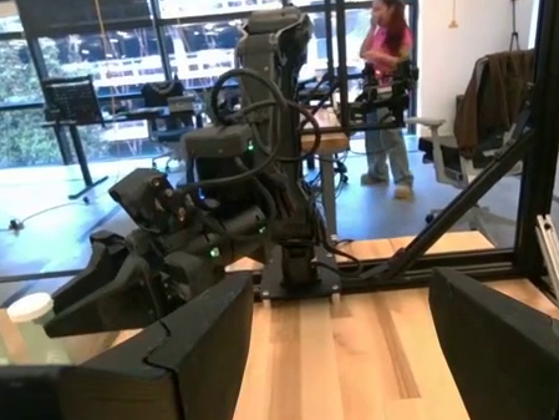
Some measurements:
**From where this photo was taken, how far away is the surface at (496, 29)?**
It's roughly 151.6 inches from the lens.

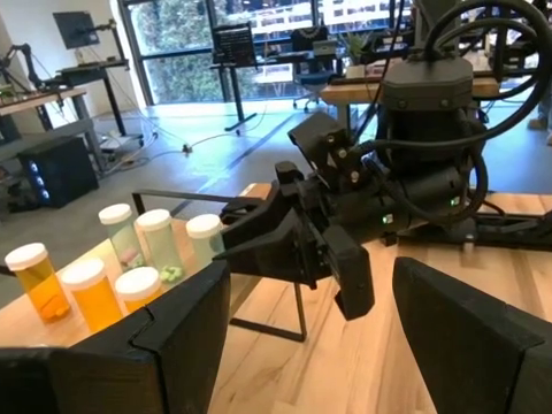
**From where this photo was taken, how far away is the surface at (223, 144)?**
It's roughly 152.7 inches from the lens.

